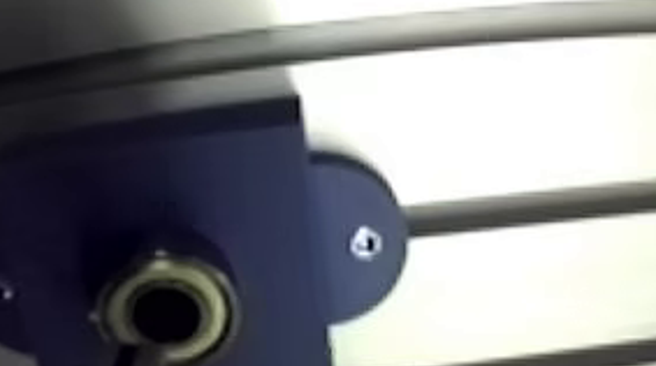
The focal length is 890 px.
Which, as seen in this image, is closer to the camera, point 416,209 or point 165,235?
point 165,235

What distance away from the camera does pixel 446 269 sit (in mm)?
238

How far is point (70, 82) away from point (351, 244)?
8.2cm

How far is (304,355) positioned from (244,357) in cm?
1.5

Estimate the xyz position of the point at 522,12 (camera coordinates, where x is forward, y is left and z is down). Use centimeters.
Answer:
(21.9, -4.9, -4.4)

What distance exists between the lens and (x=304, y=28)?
21.8cm

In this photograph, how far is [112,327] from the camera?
199mm

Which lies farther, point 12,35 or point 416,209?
point 416,209

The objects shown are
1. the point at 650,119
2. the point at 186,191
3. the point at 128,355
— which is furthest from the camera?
the point at 650,119

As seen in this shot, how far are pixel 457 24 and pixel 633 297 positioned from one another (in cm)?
9.3

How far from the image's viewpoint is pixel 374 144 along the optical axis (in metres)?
0.224

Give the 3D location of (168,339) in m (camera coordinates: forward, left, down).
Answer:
(0.204, 0.038, 0.036)

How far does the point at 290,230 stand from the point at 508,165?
0.062 meters

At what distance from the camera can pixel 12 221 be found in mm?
198

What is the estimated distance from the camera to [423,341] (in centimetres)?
24.4

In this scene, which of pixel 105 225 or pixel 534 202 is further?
pixel 534 202

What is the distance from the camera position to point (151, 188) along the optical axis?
0.651ft

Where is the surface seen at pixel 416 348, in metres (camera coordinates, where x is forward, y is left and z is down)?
(0.245, -0.025, 0.046)

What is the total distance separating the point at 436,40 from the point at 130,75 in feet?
0.251

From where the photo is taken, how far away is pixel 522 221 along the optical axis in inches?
9.33

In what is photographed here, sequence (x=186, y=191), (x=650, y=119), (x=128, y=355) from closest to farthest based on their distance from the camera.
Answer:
(x=128, y=355), (x=186, y=191), (x=650, y=119)

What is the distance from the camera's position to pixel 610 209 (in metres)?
0.237

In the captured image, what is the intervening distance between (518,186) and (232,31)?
8.3cm
